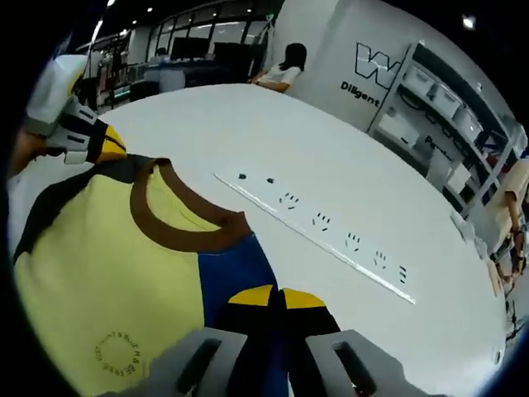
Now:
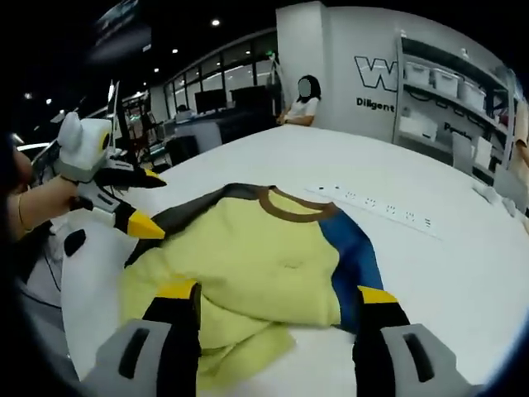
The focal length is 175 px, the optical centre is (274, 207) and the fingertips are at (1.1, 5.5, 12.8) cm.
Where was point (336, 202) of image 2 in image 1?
[254, 211]
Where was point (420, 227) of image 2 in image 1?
[389, 281]
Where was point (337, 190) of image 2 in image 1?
[269, 186]
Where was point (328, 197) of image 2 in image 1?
[246, 197]
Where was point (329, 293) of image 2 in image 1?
out of view
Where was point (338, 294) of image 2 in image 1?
out of view
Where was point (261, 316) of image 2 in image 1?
out of view
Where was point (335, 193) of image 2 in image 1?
[264, 192]
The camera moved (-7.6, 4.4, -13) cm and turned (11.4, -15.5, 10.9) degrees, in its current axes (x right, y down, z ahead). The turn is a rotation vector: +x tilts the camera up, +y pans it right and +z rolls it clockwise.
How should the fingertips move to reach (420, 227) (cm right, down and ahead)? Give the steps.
In image 1: (389, 281)
Lens distortion: too large to triangulate
Depth by eye ≈ 22.7 cm
Right of the camera ≈ 25.8 cm
Down from the camera ≈ 3.7 cm
Offset = (right, down, depth) - fingertips = (25.8, 3.7, 22.7) - (1.1, 5.5, 12.8) = (24.7, -1.8, 9.9) cm
Would the fingertips close on that exact spot? no
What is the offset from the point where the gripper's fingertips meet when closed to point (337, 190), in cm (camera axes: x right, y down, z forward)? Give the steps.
In image 1: (269, 186)
Lens distortion: small
With the camera's turn undone = (269, 186) rotated by (-11.4, 15.5, -10.9) degrees = (316, 218)
Shift in y = 218 - 190 = 28 px
Pixels from centre = 218 - 207 = 11 px
Depth = (focal length * move down - pixels from centre * move ahead) / shift = (175 * 4.4 - 11 * (-13)) / 28 = (770 - (-143)) / 28 = 913 / 28 = 32.6 cm
Right of the camera ≈ 12.4 cm
Down from the camera ≈ -3.2 cm
Offset = (right, down, depth) - fingertips = (12.4, -3.2, 32.6) - (1.1, 5.5, 12.8) = (11.3, -8.7, 19.8) cm
Would the fingertips close on that exact spot? no
